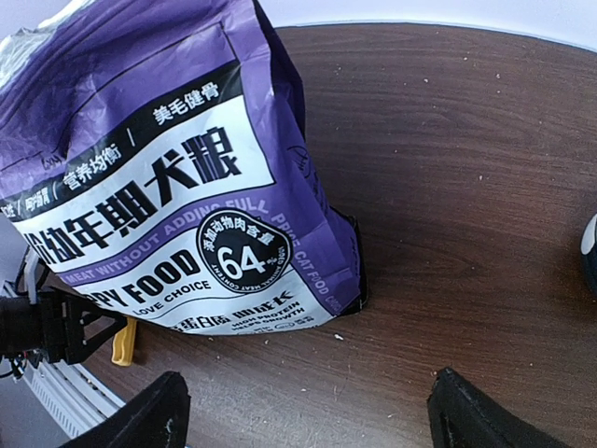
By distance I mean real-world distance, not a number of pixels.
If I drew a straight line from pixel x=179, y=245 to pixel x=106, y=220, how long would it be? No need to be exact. 4 centimetres
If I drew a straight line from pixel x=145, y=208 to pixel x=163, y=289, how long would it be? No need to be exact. 7 centimetres
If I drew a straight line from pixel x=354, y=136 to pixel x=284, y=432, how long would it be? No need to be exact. 35 centimetres
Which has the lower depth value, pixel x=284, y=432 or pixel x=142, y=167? pixel x=142, y=167
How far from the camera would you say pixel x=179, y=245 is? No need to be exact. 17 centimetres
